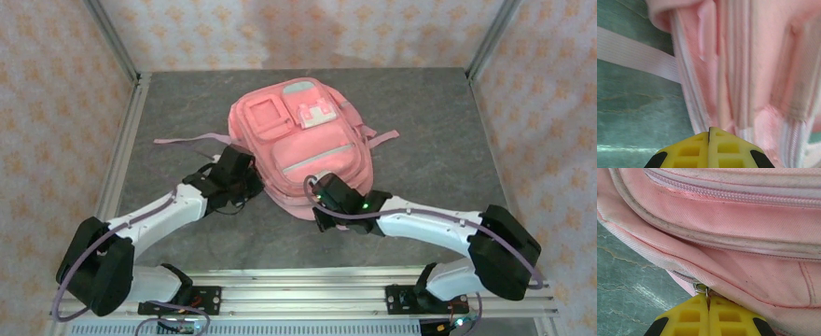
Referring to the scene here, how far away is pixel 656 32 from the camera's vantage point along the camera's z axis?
0.142 metres

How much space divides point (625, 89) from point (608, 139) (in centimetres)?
5.0

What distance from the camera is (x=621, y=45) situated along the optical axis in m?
0.127

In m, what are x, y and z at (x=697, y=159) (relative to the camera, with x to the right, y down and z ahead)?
(-0.004, 0.032, 0.059)

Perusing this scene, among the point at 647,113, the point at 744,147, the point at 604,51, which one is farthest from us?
the point at 647,113

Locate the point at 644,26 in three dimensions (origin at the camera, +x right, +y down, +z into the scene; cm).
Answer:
(-6.3, -5.7, 13.5)

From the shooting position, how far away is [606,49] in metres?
0.122

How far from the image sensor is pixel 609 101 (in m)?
0.127

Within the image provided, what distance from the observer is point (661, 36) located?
14.5 centimetres

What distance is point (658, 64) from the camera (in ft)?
0.481

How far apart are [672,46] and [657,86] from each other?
0.154ft

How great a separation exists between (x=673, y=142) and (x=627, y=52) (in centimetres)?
11.2

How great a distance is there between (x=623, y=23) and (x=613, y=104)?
0.248ft

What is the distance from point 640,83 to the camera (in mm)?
139

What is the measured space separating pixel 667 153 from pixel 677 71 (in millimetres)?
108

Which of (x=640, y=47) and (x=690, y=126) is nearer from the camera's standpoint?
(x=640, y=47)

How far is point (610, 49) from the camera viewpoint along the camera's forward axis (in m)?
0.123

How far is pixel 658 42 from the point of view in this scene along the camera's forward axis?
14.4cm

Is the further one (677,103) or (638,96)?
(677,103)

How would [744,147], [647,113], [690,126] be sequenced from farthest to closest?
[690,126] > [647,113] > [744,147]

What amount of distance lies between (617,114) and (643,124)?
0.090ft

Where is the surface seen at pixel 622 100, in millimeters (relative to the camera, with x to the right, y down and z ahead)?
(-82, 16, 132)
